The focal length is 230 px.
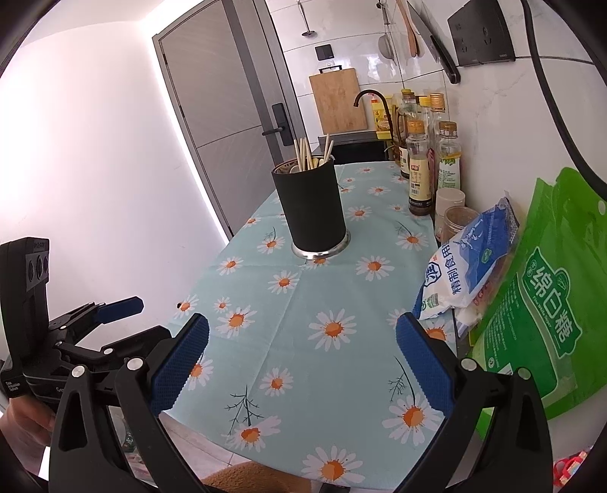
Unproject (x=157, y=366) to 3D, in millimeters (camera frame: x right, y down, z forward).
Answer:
(-52, 41, 65)

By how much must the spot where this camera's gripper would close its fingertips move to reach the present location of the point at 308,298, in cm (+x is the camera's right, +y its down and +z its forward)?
(1.0, 3.6, 22.9)

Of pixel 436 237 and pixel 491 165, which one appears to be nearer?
pixel 491 165

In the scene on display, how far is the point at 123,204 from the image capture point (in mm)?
1149

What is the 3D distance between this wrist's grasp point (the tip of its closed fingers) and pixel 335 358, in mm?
170

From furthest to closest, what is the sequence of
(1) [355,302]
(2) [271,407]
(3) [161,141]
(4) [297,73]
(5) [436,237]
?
(3) [161,141] → (4) [297,73] → (5) [436,237] → (1) [355,302] → (2) [271,407]

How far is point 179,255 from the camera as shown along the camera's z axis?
5.274ft

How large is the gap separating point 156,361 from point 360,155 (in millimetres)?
1293

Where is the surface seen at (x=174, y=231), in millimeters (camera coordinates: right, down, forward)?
(-945, -148, 1552)

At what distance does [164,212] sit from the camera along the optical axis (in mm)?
1463

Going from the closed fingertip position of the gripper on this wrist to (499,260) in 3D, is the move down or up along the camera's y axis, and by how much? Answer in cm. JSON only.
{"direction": "up", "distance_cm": 2.8}

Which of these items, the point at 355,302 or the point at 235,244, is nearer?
the point at 355,302

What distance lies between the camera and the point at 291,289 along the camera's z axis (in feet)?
1.26

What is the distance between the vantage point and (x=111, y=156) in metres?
1.00

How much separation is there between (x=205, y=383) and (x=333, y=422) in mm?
182

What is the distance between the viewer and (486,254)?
0.575 feet

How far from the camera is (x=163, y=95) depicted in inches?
48.75

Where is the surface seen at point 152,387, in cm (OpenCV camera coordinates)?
(-5.0, 4.6, 5.7)

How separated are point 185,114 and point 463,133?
174.1 centimetres

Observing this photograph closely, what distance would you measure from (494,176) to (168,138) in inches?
73.50

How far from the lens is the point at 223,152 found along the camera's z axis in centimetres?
150.9

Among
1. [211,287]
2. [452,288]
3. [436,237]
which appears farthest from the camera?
[211,287]

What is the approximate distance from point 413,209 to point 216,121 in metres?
1.47

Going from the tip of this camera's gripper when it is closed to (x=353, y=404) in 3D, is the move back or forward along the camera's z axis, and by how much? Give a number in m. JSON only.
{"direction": "forward", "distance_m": 0.081}

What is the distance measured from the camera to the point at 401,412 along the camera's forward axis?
0.18 meters

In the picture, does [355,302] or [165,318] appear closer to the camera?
[355,302]

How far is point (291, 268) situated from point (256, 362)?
0.19 meters
